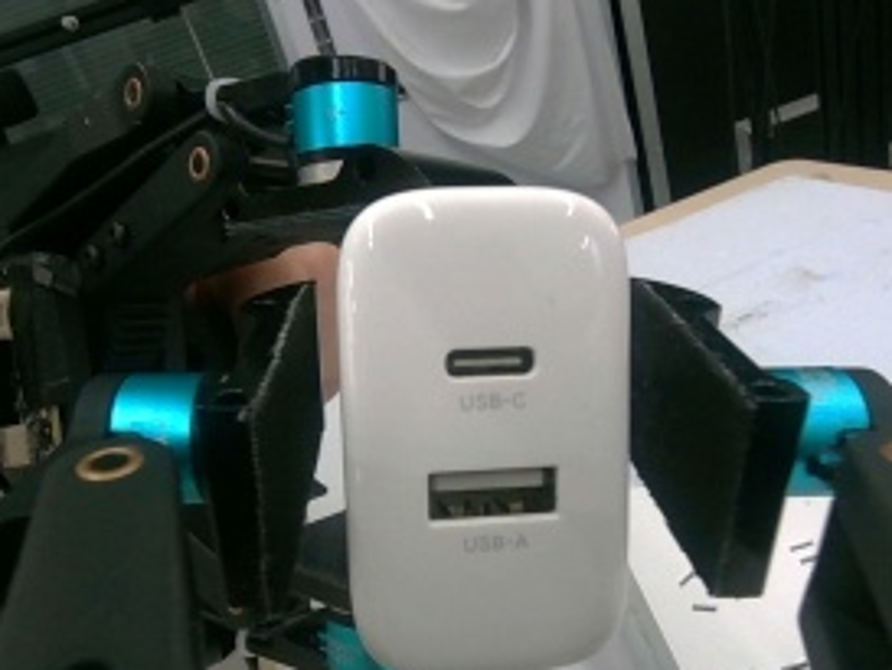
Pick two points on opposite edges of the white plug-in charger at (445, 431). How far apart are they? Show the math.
Real span ≈ 3.4 cm
Endpoints: (344, 431), (625, 431)
Apparent span = 625 - 344 = 281 px
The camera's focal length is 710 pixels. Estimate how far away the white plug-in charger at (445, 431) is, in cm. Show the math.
Distance from the camera = focal length × real span / apparent span = 710 × 3.4 / 281 = 8.6 cm
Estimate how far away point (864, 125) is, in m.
1.199
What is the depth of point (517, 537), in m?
0.085
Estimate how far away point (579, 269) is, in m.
0.085
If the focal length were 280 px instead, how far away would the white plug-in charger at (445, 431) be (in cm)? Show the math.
Distance from the camera = focal length × real span / apparent span = 280 × 3.4 / 281 = 3.4 cm
